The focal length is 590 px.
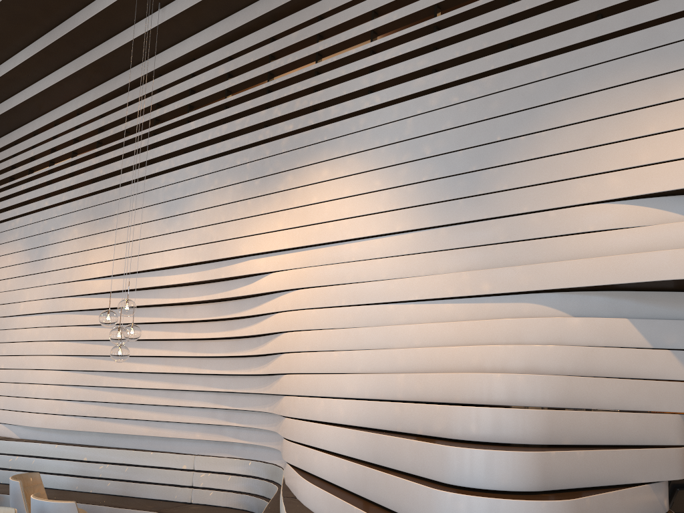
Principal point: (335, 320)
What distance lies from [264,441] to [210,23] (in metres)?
4.37

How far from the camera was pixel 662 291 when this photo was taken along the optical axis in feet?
11.8

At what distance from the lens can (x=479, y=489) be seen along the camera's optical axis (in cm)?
264

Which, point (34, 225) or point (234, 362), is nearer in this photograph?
point (234, 362)

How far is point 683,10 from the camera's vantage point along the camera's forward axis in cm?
346

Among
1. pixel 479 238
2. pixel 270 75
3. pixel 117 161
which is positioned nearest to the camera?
pixel 479 238

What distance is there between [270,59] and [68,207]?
3.47 metres

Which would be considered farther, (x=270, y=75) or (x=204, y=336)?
(x=204, y=336)

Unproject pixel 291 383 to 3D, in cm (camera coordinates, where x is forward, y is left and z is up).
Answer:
(488, 36, -53)

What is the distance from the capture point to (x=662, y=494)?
10.4 ft

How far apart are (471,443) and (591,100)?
233 cm

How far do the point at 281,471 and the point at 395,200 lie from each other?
2.87 metres

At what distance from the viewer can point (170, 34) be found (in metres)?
6.33

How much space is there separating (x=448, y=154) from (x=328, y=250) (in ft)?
4.02

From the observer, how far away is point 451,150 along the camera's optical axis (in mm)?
4268

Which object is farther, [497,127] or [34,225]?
[34,225]

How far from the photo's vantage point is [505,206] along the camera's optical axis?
3.97 metres

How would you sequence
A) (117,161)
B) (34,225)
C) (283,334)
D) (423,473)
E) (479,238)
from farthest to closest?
(34,225) > (117,161) > (283,334) > (479,238) > (423,473)

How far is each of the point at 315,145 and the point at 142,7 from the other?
280 centimetres

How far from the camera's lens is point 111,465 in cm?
686

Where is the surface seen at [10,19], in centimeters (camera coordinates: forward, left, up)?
(678, 374, 346)

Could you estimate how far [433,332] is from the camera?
4.00 meters

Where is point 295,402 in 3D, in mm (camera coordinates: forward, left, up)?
(4744, 319, -662)
